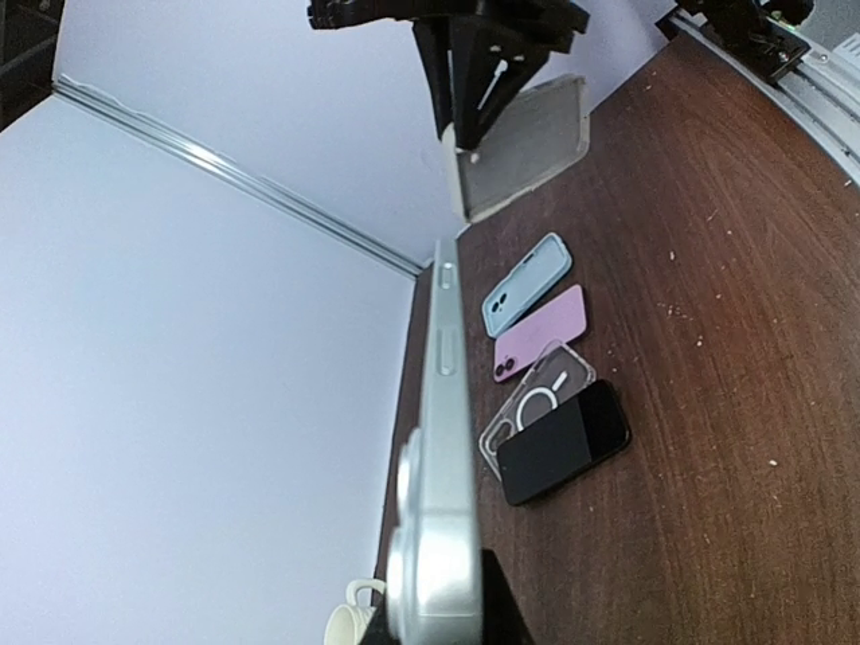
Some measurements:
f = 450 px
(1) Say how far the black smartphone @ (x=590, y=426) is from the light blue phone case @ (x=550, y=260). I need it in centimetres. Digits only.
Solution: 24.9
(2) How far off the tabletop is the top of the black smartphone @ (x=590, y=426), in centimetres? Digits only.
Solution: 1.7
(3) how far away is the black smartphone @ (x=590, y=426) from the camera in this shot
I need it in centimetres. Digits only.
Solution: 38.7
